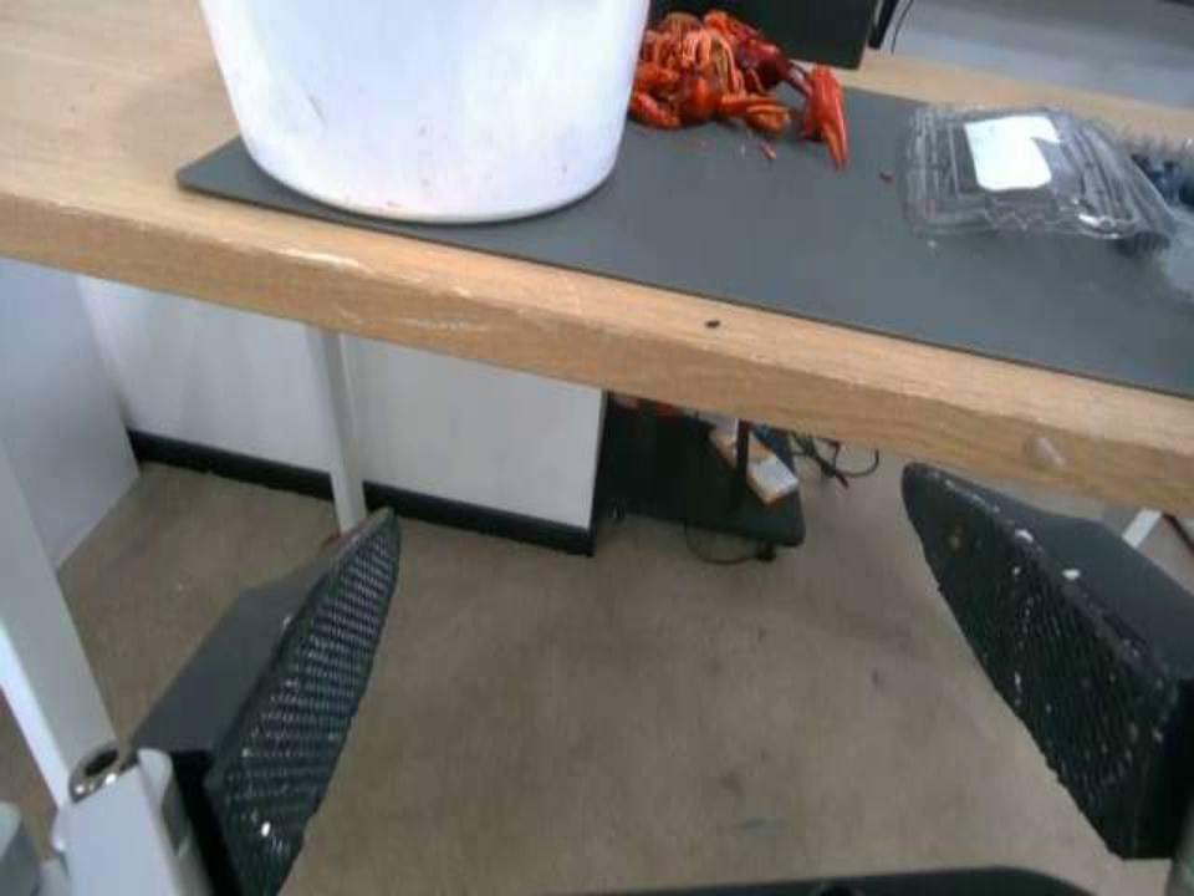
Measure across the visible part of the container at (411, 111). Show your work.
Real size ≈ 16.4 cm
Opposite edges: (234, 111), (626, 111)
Apparent size = 626 − 234 = 392 px
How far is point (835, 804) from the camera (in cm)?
92.8
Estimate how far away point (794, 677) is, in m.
1.07
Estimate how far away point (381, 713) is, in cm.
92.4
